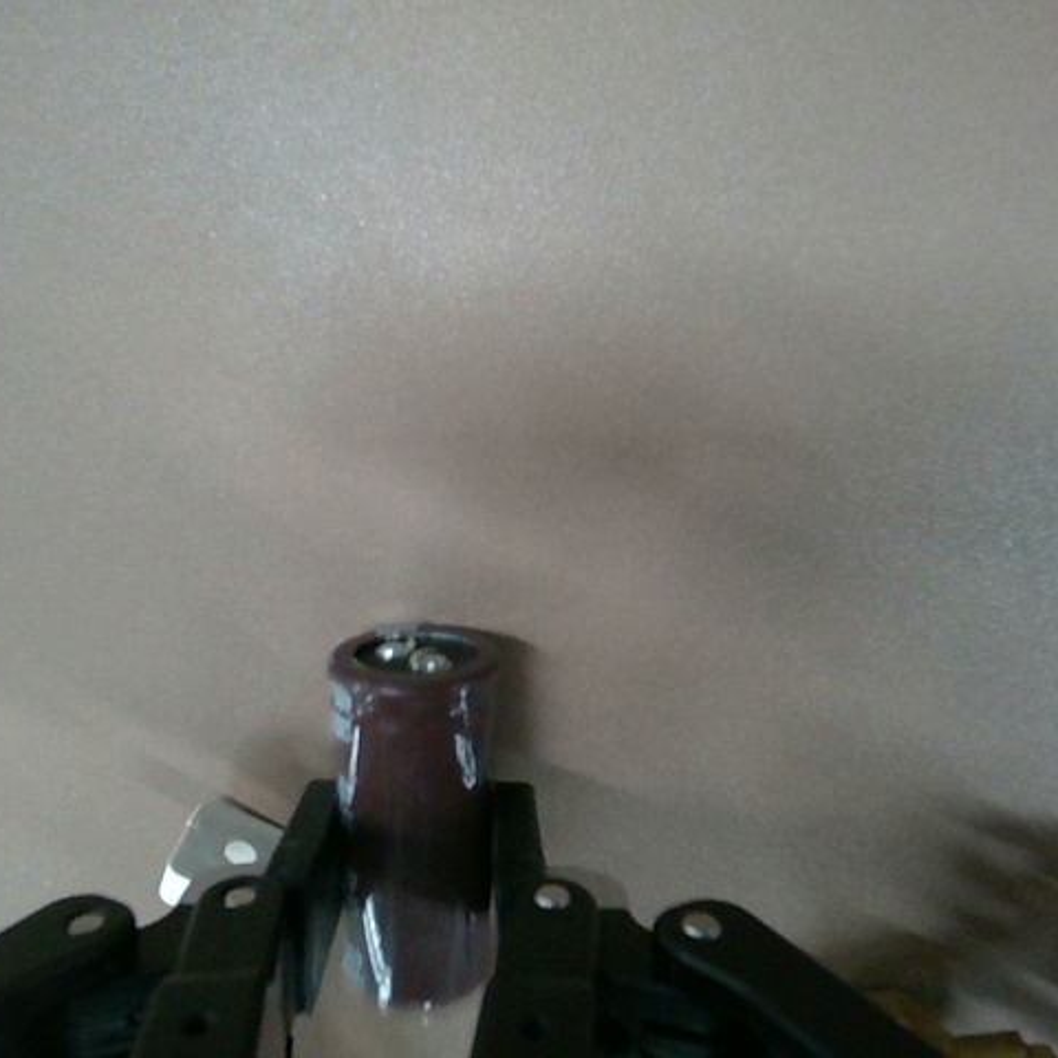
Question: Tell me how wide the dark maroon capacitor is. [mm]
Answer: 25 millimetres

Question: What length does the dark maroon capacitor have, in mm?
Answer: 65 millimetres

